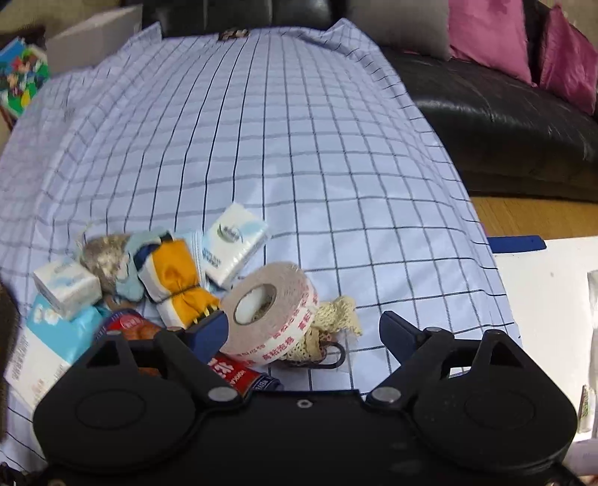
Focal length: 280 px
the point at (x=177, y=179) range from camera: 31.0cm
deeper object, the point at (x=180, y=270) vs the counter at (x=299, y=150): the counter at (x=299, y=150)
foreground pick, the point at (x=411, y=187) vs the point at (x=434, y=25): the point at (x=411, y=187)
